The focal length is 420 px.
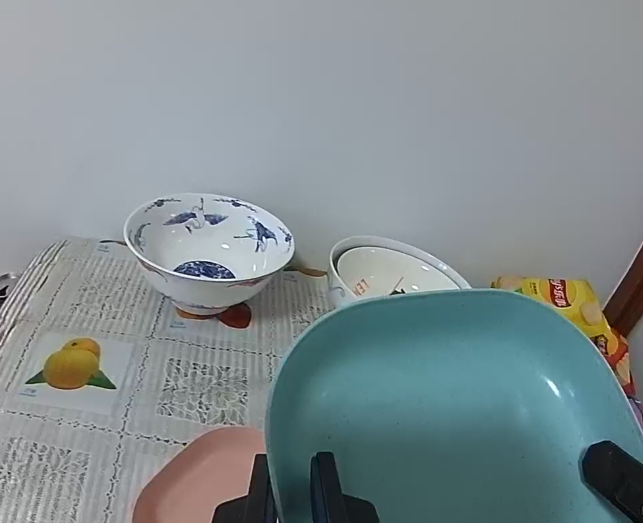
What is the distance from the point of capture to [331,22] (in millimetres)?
424

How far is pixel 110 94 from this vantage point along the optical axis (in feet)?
1.384

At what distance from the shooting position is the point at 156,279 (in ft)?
1.219

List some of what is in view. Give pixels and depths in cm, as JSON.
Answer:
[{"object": "teal plate", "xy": [447, 432], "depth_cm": 13.7}, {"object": "table", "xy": [63, 432], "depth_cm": 26.3}]

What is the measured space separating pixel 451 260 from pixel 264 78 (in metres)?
0.366

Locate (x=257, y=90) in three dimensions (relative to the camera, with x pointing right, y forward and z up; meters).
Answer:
(-0.069, 0.455, 0.204)

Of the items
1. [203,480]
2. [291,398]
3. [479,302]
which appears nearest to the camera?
[291,398]

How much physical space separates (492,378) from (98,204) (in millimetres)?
499

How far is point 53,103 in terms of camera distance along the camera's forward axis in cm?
40.8

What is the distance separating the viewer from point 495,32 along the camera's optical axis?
44.1cm

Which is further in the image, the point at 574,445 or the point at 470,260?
the point at 470,260

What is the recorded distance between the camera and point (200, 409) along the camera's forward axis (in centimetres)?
32.1

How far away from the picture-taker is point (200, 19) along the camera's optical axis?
400 mm

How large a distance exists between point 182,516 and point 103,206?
40.0 cm

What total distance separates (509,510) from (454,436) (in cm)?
3.6

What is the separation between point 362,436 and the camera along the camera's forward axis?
13.0cm

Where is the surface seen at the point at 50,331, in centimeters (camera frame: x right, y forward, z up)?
(-26.8, 34.6, -5.5)

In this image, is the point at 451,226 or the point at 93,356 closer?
the point at 93,356
